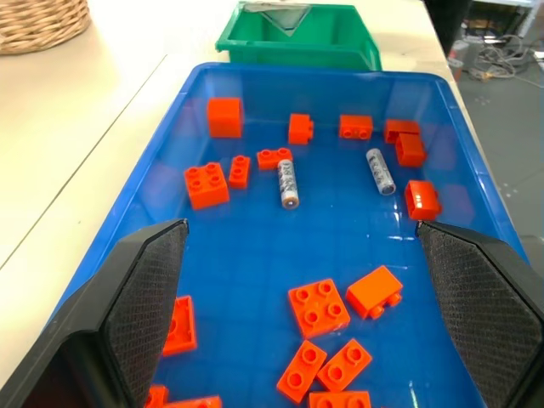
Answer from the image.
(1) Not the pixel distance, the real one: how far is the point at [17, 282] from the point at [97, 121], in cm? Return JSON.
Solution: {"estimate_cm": 19.2}
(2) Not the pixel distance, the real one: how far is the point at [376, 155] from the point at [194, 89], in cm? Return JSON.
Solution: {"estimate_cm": 17.1}
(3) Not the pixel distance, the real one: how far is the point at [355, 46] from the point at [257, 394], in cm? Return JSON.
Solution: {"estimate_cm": 39.1}
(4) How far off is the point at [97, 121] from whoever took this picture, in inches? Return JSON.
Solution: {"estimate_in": 14.0}
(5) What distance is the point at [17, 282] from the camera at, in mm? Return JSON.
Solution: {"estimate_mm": 231}
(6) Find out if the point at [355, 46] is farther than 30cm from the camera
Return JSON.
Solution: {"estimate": true}
